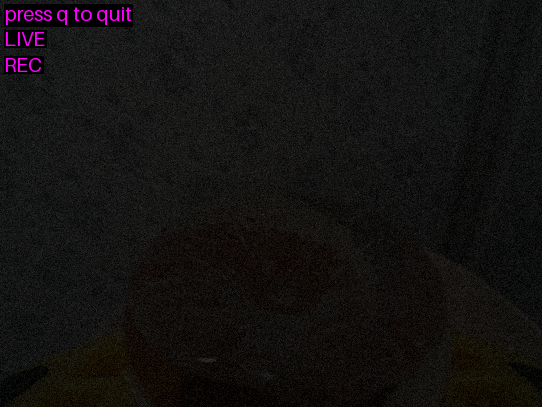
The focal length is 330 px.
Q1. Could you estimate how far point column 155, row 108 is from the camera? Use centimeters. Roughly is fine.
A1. 30 cm.

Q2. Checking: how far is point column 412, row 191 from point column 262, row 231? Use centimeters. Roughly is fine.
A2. 36 cm.

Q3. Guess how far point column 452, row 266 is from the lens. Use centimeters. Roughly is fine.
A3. 22 cm.

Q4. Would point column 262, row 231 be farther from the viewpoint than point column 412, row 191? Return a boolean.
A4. False

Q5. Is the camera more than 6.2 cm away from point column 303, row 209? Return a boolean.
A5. True

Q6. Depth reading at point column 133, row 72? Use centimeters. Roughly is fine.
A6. 28 cm.

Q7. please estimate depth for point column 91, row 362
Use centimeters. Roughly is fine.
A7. 7 cm.

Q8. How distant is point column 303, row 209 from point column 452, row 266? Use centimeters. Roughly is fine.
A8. 18 cm.

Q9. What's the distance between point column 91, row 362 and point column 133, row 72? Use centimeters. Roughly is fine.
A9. 27 cm.

